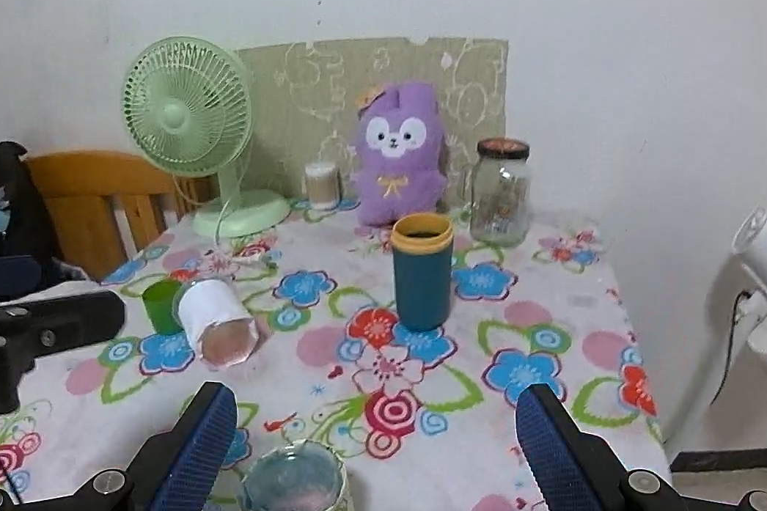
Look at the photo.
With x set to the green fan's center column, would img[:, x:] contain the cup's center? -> yes
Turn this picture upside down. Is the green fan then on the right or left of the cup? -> right
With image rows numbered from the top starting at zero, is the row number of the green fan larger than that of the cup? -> no
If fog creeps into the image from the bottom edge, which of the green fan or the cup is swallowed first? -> the cup
